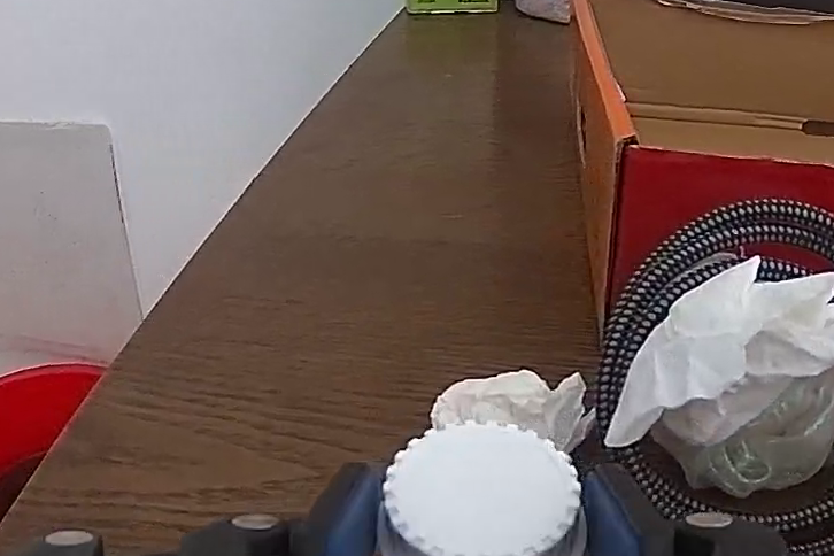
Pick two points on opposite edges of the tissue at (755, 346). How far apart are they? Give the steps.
Real span ≈ 3.3 cm
Edge pixels: (740, 262), (767, 408)
Span in pixels = √((767 - 740)² + (408 - 262)²) = 148 px
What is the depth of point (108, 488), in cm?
21.3
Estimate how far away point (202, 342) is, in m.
0.273
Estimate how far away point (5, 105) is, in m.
0.868
